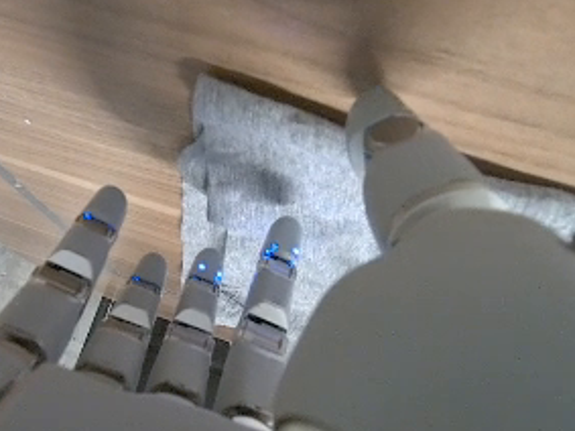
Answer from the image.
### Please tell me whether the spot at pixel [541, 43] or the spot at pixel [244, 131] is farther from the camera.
The spot at pixel [244, 131]

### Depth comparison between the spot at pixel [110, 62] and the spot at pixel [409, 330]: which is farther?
The spot at pixel [110, 62]

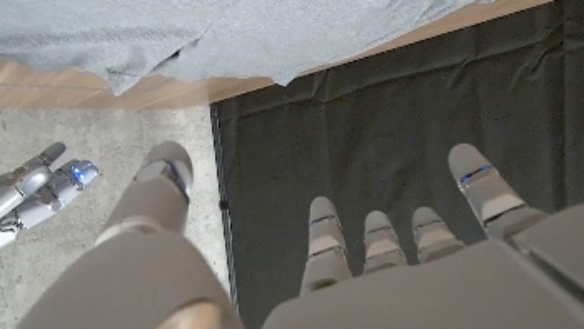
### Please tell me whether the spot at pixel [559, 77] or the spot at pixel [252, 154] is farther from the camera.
The spot at pixel [252, 154]

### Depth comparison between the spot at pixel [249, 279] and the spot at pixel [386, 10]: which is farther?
The spot at pixel [249, 279]

